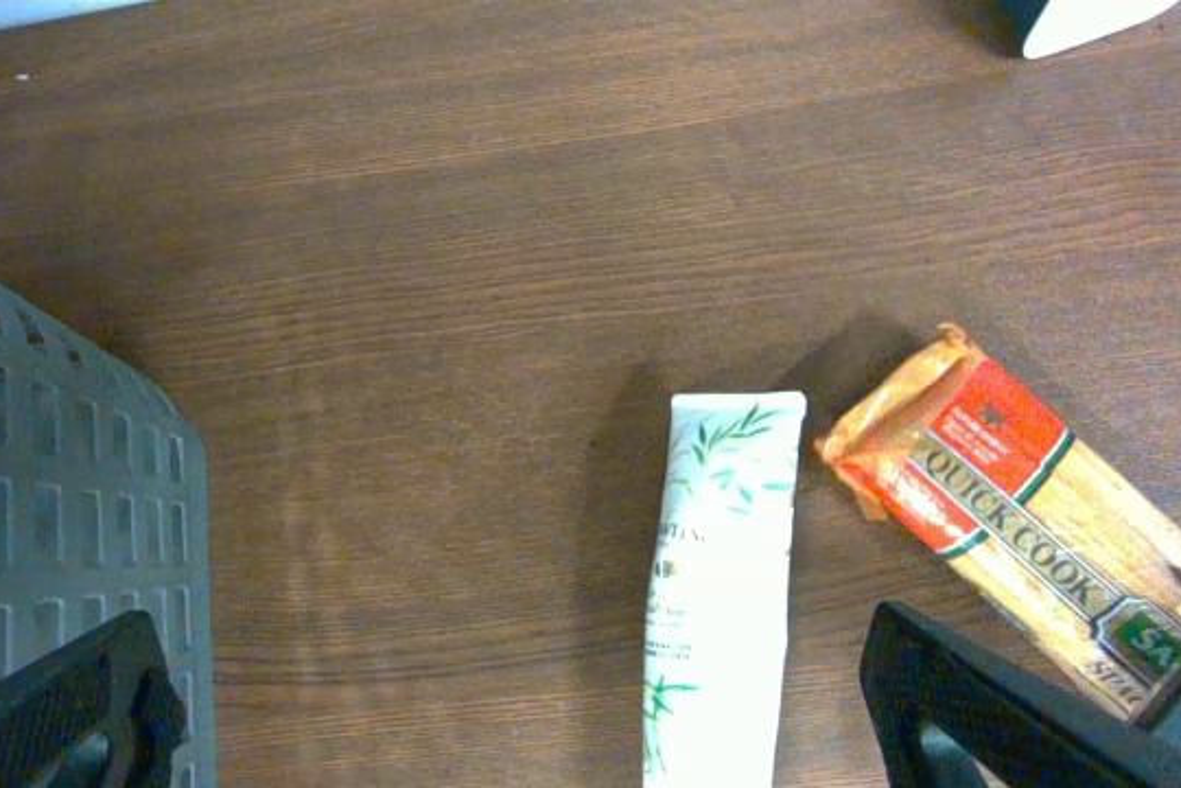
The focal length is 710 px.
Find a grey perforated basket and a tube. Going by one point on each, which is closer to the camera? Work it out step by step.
Grey perforated basket: at (14, 517), depth ≈ 21.3 cm
Tube: at (718, 594), depth ≈ 29.7 cm
Comparison: 21.3 < 29.7
Closer to the camera: grey perforated basket
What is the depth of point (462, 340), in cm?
37.9
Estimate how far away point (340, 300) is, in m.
0.392
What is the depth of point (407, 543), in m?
0.359
